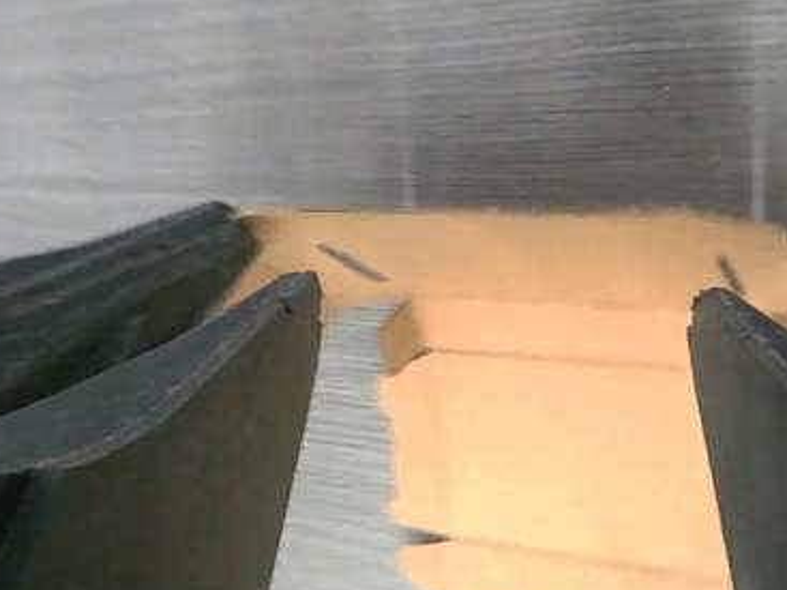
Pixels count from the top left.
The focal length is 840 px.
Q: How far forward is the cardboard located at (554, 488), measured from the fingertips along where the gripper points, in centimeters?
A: 4.0 cm
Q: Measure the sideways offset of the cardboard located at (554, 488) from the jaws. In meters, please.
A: 0.016 m right
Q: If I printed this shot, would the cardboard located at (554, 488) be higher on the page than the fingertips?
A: no
